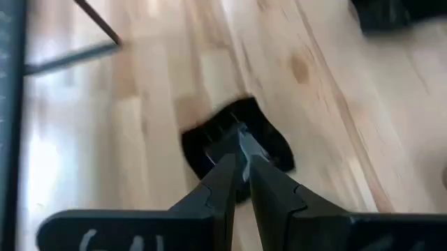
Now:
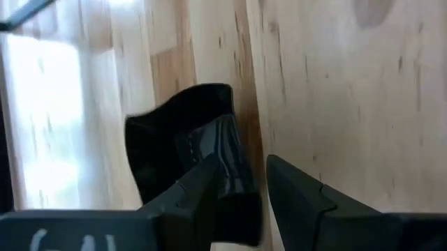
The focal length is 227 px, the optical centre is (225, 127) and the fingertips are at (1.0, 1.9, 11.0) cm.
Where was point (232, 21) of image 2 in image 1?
[233, 78]
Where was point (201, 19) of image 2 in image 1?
[212, 78]
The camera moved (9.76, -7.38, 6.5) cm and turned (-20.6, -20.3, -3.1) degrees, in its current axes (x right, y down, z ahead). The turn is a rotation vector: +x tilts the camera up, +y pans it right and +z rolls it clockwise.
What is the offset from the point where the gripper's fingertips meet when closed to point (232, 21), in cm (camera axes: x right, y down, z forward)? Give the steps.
Match in image 1: (233, 78)
Lens distortion: small
With the camera's turn undone = (233, 78) rotated by (20.6, 20.3, 3.1) degrees = (334, -27)
Disparity in x = 334 − 232 = 102 px
Pixels from centre = 334 − 225 = 109 px
Depth = (focal length × move right − pixels from centre × move ahead) ÷ disparity = (227 × 9.76 − 109 × 6.5) ÷ 102 = (2215.52 − 708.5) ÷ 102 = 1507.02 ÷ 102 = 14.8 cm
Right of the camera = (x − centre x) × depth ÷ focal length = (232 − 225) × 14.8 ÷ 227 = 0.5 cm
Down from the camera = (y − centre y) × depth ÷ focal length = (21 − 127) × 14.8 ÷ 227 = -6.9 cm
Offset = (right, down, depth) − fingertips = (0.5, -6.9, 14.8) − (1.0, 1.9, 11.0) = (-0.5, -8.8, 3.8) cm
If I closed now, would that point be between the fingertips? no
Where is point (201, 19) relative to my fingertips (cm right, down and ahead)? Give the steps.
Match in image 1: (212, 78)
Lens distortion: small
With the camera's turn undone = (212, 78) rotated by (20.6, 20.3, 3.1) degrees = (306, -24)
Disparity in x = 306 − 201 = 105 px
Pixels from centre = 306 − 225 = 81 px
Depth = (focal length × move right − pixels from centre × move ahead) ÷ disparity = (227 × 9.76 − 81 × 6.5) ÷ 105 = (2215.52 − 526.5) ÷ 105 = 1689.02 ÷ 105 = 16.1 cm
Right of the camera = (x − centre x) × depth ÷ focal length = (201 − 225) × 16.1 ÷ 227 = -1.7 cm
Down from the camera = (y − centre y) × depth ÷ focal length = (19 − 127) × 16.1 ÷ 227 = -7.7 cm
Offset = (right, down, depth) − fingertips = (-1.7, -7.7, 16.1) − (1.0, 1.9, 11.0) = (-2.7, -9.6, 5.1) cm
If I closed now, would that point be between the fingertips? no
